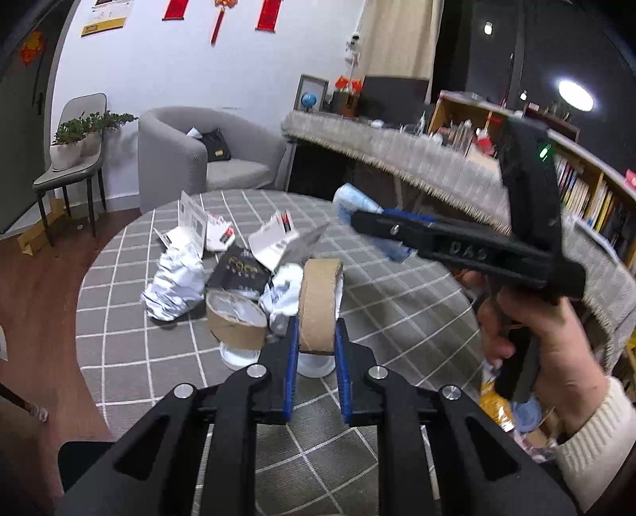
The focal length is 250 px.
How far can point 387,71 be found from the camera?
1.256 m

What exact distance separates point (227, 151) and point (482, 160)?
1.249 meters

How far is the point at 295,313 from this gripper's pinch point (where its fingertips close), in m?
0.035

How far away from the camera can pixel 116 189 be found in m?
1.143

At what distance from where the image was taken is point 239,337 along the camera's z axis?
0.158 metres

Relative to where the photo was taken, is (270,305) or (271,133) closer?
(270,305)

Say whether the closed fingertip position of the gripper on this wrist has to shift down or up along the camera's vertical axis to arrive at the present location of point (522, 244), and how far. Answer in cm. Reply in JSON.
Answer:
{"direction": "up", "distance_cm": 4.4}

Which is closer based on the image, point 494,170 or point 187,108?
point 494,170

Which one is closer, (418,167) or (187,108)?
(418,167)

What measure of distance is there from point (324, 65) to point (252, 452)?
202.6cm

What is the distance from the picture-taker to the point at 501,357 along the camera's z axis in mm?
134

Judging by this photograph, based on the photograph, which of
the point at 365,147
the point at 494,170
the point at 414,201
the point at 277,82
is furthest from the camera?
the point at 277,82

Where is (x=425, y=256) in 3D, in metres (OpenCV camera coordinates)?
(0.057, -0.003, 0.119)

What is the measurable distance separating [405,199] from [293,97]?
109.1 cm

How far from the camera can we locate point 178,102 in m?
1.079

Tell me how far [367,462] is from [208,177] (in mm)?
1060

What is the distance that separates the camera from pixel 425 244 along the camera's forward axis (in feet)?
0.386

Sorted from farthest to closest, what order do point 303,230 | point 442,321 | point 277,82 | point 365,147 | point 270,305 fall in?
1. point 277,82
2. point 365,147
3. point 303,230
4. point 442,321
5. point 270,305

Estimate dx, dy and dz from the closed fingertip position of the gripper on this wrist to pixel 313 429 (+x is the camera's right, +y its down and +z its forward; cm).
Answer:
(-0.1, 7.3, 0.2)

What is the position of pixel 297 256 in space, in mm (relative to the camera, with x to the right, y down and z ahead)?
(-19, -7, 249)

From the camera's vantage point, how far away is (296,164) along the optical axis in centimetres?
152.6

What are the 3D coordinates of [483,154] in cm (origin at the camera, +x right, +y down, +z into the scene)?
(59.2, -38.4, 65.4)

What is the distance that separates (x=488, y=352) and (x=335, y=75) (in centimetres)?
201.6

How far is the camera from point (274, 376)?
7.8cm

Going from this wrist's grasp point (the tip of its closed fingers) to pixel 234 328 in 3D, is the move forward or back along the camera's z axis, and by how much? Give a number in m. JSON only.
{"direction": "forward", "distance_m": 0.025}

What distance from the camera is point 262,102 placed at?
1374 mm

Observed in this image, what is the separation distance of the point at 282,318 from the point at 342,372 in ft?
0.298
